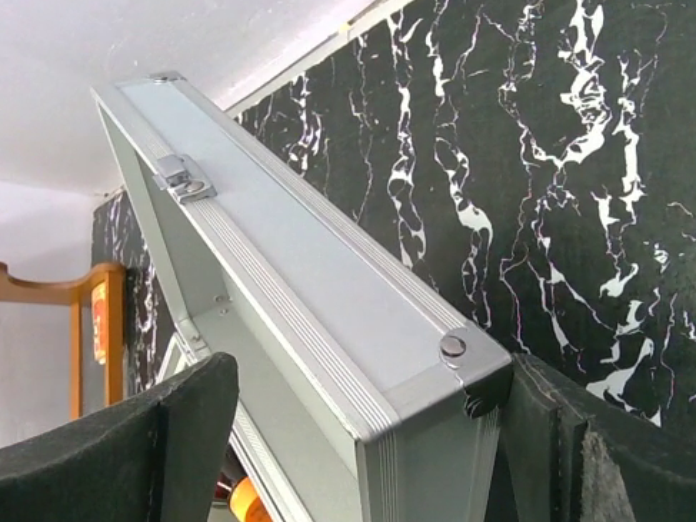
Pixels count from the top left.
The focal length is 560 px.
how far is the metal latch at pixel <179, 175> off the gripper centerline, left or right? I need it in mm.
The left-right offset of the metal latch at pixel <179, 175> with respect to the end effector is 64 millimeters left.
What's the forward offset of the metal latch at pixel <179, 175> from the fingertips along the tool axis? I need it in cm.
Depth-wise, along the approach, the metal latch at pixel <179, 175> lies in front of the fingers by 7.0 centimeters.
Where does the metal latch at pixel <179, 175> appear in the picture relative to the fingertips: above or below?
In the picture, the metal latch at pixel <179, 175> is above the fingertips.
